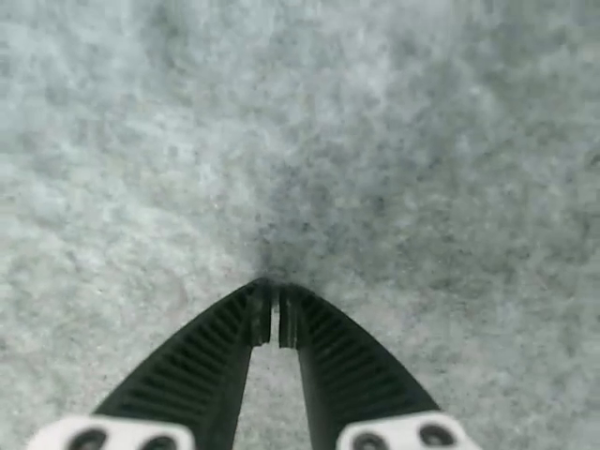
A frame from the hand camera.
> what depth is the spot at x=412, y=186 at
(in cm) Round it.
11
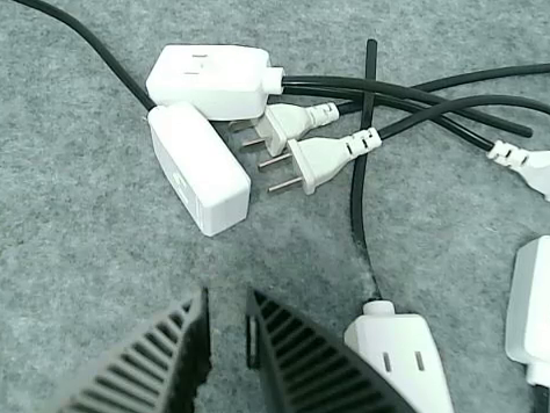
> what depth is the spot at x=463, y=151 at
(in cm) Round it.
25
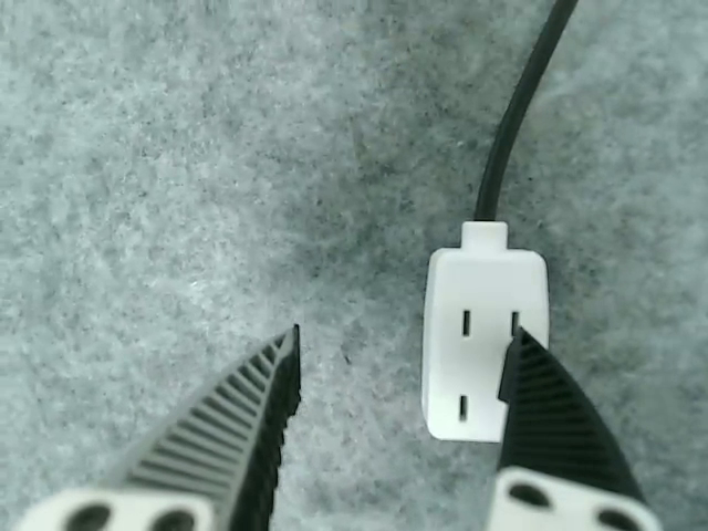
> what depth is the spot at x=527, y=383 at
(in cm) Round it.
10
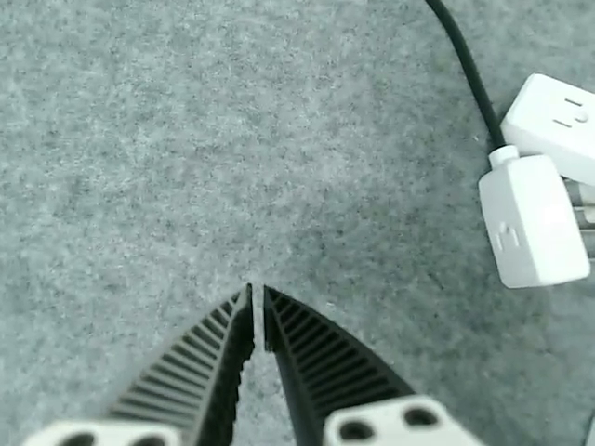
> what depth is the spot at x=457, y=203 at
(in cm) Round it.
18
